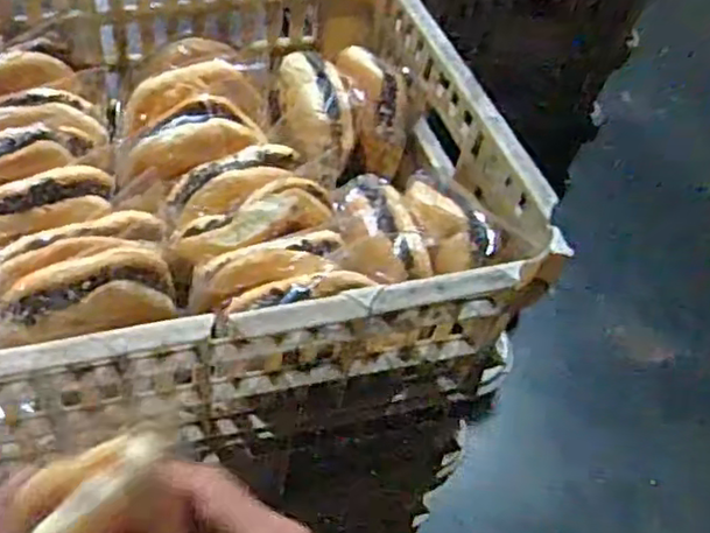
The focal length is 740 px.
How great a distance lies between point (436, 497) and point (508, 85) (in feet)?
2.238

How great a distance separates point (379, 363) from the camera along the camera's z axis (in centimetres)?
52.0

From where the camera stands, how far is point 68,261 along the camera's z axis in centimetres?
51.5

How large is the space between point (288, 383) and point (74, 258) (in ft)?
0.589

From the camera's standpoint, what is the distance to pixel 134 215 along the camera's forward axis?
0.563m

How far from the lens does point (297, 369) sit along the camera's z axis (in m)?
0.501

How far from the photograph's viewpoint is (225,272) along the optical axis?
52.7cm

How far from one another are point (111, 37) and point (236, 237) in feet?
0.920

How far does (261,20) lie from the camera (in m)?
0.745

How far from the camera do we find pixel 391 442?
1.935 feet

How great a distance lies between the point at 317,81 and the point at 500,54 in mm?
598

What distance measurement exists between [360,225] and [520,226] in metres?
0.113

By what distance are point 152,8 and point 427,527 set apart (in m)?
0.933

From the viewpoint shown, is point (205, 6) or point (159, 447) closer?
point (159, 447)

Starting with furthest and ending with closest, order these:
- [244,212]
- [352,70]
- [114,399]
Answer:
[352,70] → [244,212] → [114,399]

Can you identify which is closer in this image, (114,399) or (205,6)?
(114,399)

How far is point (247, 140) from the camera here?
25.91 inches

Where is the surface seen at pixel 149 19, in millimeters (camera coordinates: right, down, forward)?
(-195, -228, 708)

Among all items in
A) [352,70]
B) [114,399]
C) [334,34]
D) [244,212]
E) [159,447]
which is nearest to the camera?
[114,399]

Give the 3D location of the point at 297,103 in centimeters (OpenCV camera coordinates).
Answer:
(-5.5, -14.3, 68.6)

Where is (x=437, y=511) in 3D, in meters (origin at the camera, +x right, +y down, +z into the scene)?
(0.139, 0.422, 1.260)

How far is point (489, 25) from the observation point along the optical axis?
3.778 feet

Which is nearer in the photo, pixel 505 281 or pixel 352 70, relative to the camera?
pixel 505 281
